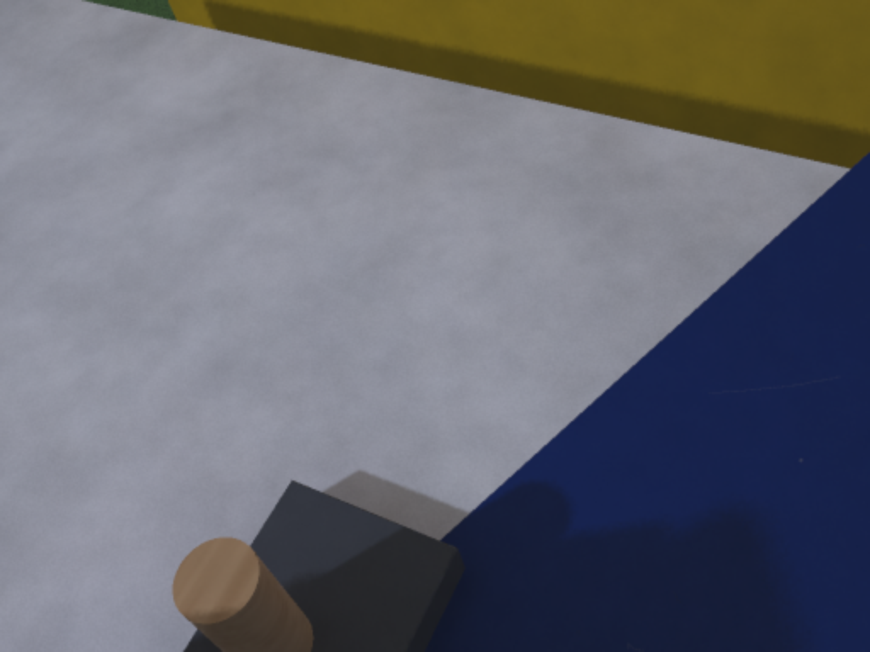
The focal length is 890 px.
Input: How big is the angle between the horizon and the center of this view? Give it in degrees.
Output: 51
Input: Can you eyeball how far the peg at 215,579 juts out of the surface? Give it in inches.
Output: 1.8
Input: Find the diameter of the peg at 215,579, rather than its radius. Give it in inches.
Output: 0.8
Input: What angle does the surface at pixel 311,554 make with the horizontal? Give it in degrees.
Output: 0
